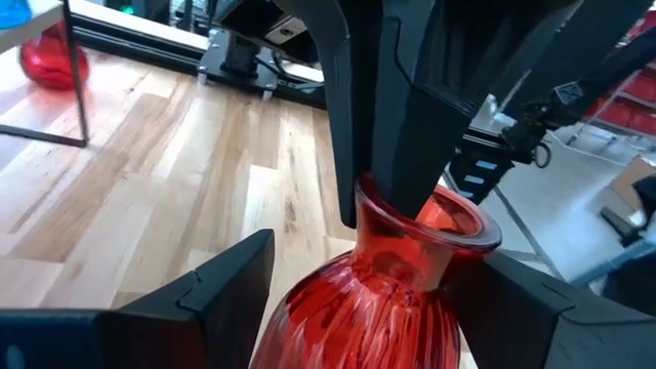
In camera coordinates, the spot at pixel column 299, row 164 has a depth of 463 millimetres.
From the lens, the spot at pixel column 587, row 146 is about 3719 millimetres away.
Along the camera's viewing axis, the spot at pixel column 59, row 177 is 317 millimetres out.
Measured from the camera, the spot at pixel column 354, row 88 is 90 millimetres away.
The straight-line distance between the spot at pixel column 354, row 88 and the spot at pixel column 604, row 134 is 4935 millimetres.
